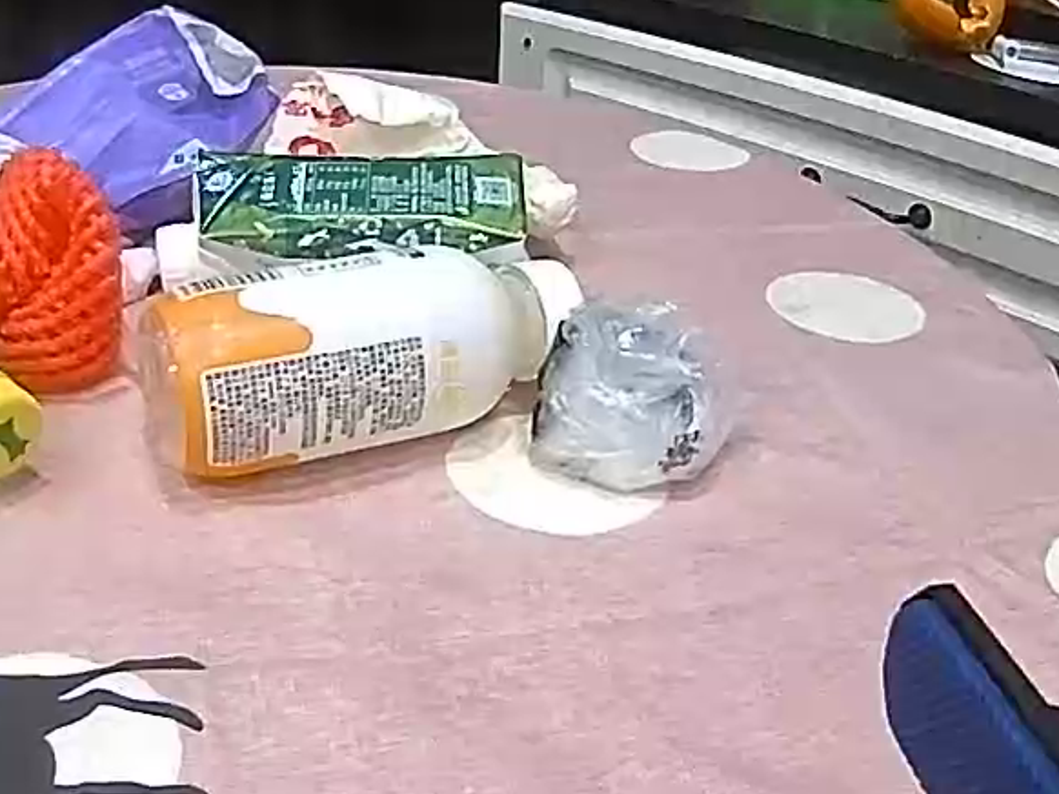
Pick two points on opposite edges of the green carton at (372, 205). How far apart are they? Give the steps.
Actual span ~ 11.9 cm
Edges: (194, 207), (527, 204)
Span in pixels = sqrt((527 - 194)**2 + (207 - 204)**2) = 333 px
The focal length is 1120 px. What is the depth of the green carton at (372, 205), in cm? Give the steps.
Distance = focal length * actual span / span in pixels = 1120 * 11.9 / 333 = 40.0 cm
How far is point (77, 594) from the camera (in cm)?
29.2
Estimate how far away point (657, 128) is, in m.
0.693
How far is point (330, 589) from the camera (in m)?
0.300
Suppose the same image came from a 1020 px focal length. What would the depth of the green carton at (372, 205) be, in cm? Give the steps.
Distance = focal length * actual span / span in pixels = 1020 * 11.9 / 333 = 36.5 cm
